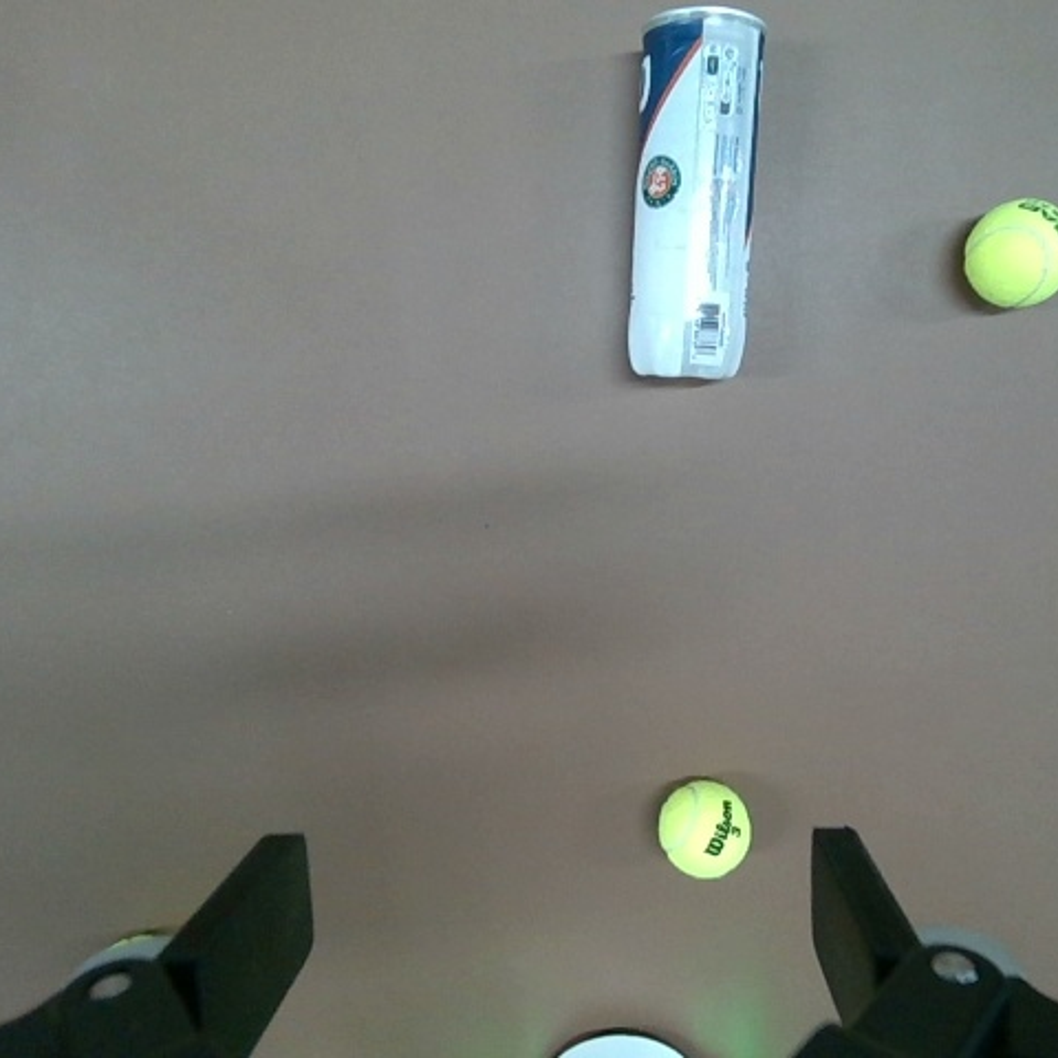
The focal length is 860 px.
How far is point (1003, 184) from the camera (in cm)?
56.6
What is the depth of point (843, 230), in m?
0.575
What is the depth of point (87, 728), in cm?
65.8
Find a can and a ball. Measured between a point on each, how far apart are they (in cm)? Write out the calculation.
Can: at (704, 54), depth ≈ 49.6 cm
Ball: at (1021, 247), depth ≈ 52.2 cm
Gap in the image plane ≈ 22.4 cm
Depth gap = 52.2 - 49.6 = 2.6 cm
Distance = √(gap in the image plane² + depth gap²) = √(22.4² + 2.6²) = 22.6 cm
